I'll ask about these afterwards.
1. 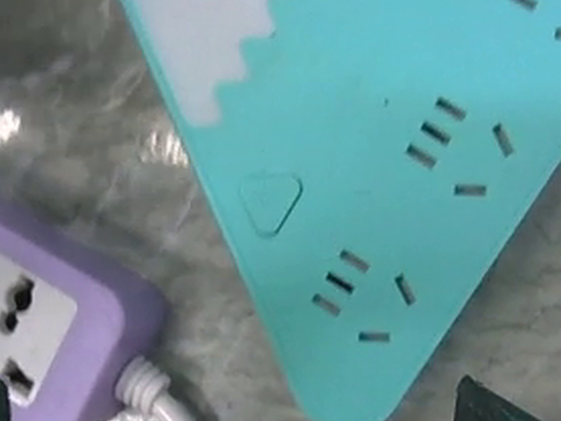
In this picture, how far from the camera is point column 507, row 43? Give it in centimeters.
It's roughly 18.9cm from the lens.
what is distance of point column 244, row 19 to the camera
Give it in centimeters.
19.1cm from the camera.
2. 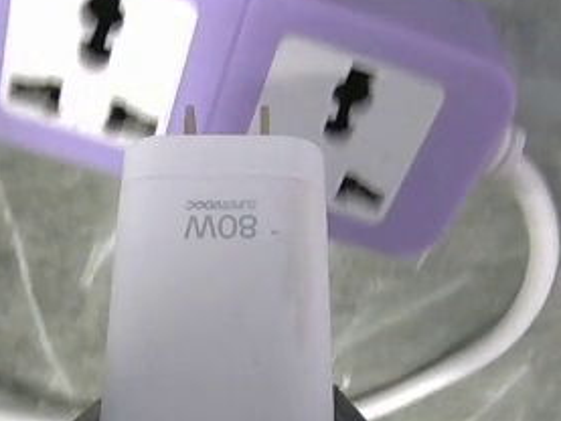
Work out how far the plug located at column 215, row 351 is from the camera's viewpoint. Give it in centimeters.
It's 10.4cm away.
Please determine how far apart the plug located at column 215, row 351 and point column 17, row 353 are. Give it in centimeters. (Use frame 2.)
I'd say 15.9cm.
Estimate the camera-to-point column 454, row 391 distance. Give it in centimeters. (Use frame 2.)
Around 24.5cm.
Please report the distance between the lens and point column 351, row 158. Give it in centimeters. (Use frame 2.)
Roughly 16.6cm.
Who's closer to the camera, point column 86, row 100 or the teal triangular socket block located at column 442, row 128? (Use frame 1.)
The nearer one is the teal triangular socket block located at column 442, row 128.
